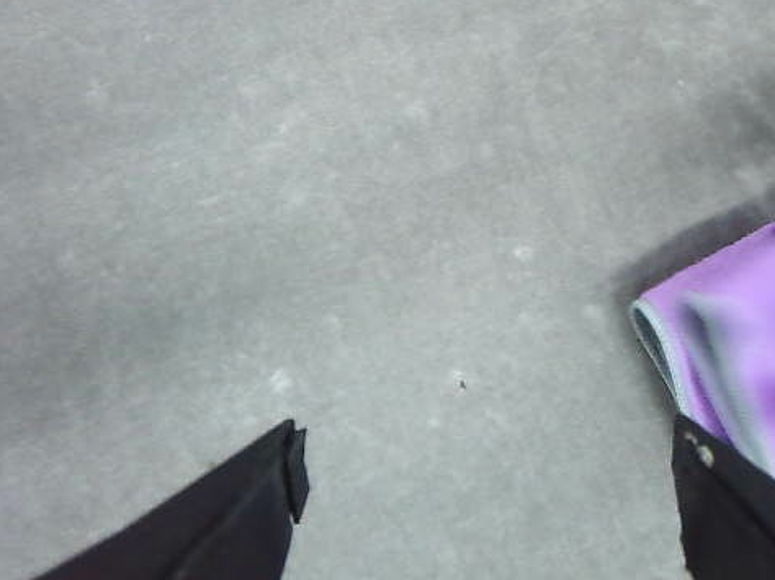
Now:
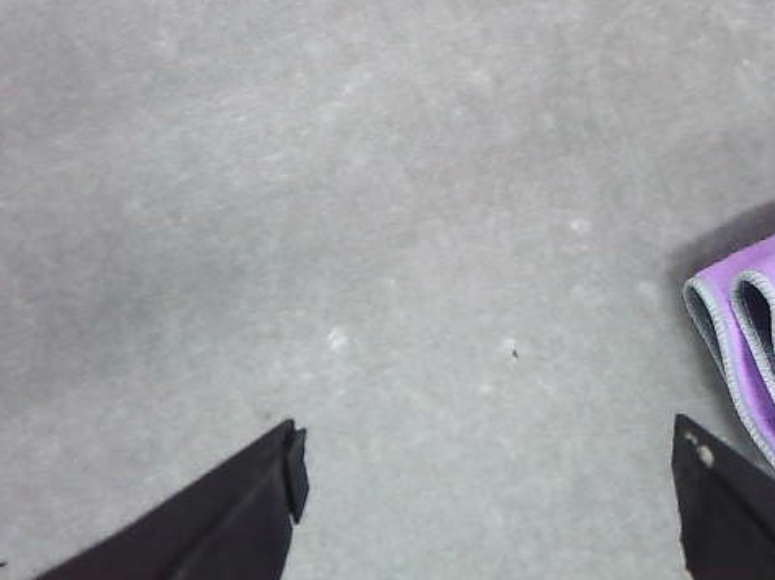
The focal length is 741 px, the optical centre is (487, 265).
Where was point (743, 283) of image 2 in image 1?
[688, 301]
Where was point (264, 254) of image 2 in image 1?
[202, 298]
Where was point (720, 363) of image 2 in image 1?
[669, 382]
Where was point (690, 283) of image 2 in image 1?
[636, 304]
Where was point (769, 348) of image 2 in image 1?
[717, 365]
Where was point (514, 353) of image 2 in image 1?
[461, 384]
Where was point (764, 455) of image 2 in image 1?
hidden
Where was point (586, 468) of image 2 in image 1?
[539, 496]
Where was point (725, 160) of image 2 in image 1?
[665, 180]
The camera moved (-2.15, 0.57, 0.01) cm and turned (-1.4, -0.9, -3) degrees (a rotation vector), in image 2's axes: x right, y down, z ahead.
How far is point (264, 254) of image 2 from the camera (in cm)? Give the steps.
In image 1: (202, 298)
Lens distortion: small
Without the rotation = (202, 298) rotated by (1.4, 0.9, 3) degrees = (215, 265)
Parallax in x = 215 − 264 = -49 px
Pixels from centre = 215 − 487 = -272 px
Depth = (focal length × move right − pixels from centre × move ahead) / parallax = (741 × (-2.15) − (-272) × 0.01) / (-49) = (-1593.15 − (-2.72)) / (-49) = -1590.43 / (-49) = 32.5 cm
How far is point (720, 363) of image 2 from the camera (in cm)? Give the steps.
In image 1: (669, 382)
Lens distortion: small
Without the rotation = (669, 382) rotated by (1.4, 0.9, 3) degrees = (675, 374)
Parallax in x = 675 − 720 = -45 px
Pixels from centre = 675 − 487 = 188 px
Depth = (focal length × move right − pixels from centre × move ahead) / parallax = (741 × (-2.15) − 188 × 0.01) / (-45) = (-1593.15 − 1.88) / (-45) = -1595.03 / (-45) = 35.4 cm
